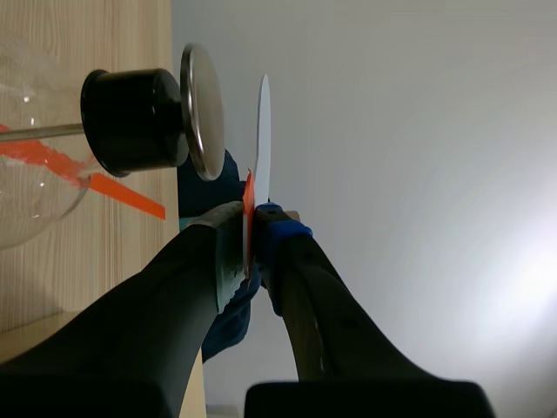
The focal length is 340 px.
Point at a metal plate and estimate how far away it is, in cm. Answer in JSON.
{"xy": [202, 112], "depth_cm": 12.2}
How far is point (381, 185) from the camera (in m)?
1.153
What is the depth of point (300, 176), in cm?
113.0
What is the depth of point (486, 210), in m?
1.212
